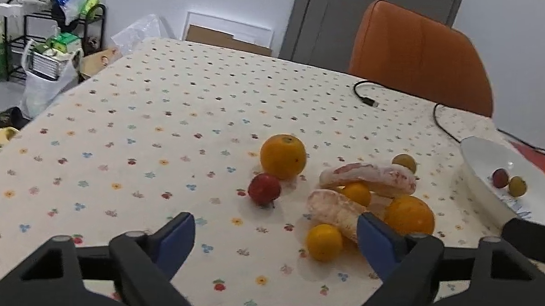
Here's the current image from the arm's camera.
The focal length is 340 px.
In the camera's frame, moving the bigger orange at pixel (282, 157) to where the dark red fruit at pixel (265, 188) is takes 1.3 cm to the left, 2.1 cm down and 2.8 cm back.
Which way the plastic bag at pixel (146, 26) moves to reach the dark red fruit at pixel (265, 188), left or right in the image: right.
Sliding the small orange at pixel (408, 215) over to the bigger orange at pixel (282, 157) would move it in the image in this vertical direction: up.
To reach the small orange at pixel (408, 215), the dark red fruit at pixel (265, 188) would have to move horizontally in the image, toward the right.
